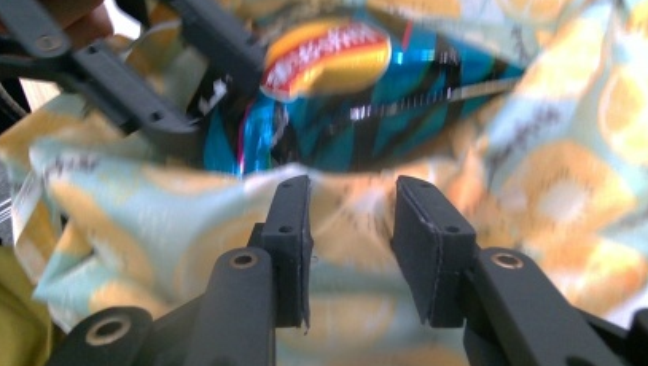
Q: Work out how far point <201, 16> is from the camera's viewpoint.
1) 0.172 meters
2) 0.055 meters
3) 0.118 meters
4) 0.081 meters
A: 3)
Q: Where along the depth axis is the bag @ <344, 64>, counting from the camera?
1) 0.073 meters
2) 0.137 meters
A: 2)
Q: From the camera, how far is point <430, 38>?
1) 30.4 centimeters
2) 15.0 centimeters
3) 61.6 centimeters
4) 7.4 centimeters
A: 2)
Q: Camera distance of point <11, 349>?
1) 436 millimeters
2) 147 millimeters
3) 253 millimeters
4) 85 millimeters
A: 3)
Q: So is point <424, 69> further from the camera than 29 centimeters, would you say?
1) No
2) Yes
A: 1)
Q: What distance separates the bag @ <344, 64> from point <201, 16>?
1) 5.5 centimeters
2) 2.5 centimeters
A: 1)
